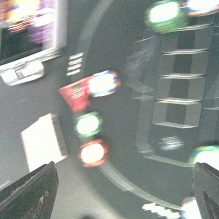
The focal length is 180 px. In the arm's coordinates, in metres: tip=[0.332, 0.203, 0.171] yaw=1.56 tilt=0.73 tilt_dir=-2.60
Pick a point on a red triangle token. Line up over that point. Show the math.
Red triangle token: at (77, 93)
Going straight down, the gripper lands at: (176, 150)
Error right in the image ~ -0.173 m
Error up in the image ~ 0.098 m
Image right, in the arm's axes = (cos(yaw), sin(yaw)) = (cos(1.56), sin(1.56)) = (0.011, 1.000)
Image up, in the arm's axes = (-sin(yaw), cos(yaw)) = (-1.000, 0.011)
Move = error right * image right + error up * image up = -0.173 * (0.011, 1.000) + 0.098 * (-1.000, 0.011) = (-0.100, -0.172) m
New position = tip + move = (0.332, 0.203) + (-0.100, -0.172) = (0.232, 0.031) m
Distance to move = sqrt((-0.100)**2 + (-0.172)**2) = 0.199 m
Lined up to begin with (within 0.02 m)? 0.199 >= 0.02, so no
